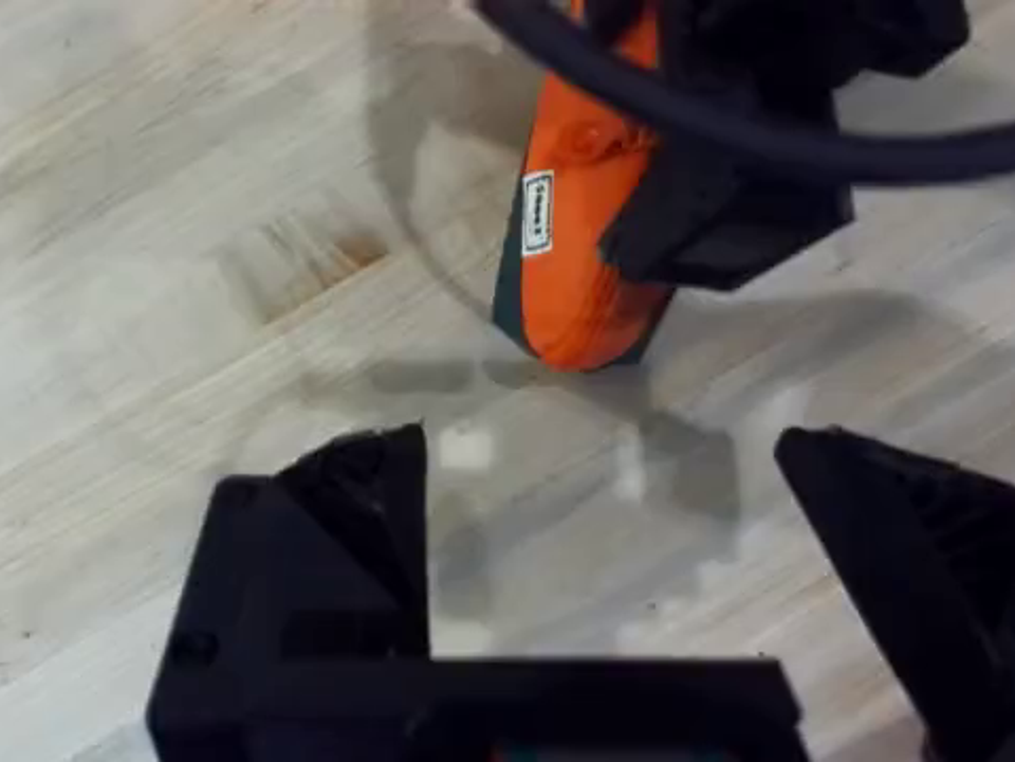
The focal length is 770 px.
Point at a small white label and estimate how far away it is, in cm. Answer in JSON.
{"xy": [536, 236], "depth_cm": 34.9}
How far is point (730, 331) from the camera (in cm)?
38.6
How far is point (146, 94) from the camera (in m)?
0.395
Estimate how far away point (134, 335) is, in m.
0.388
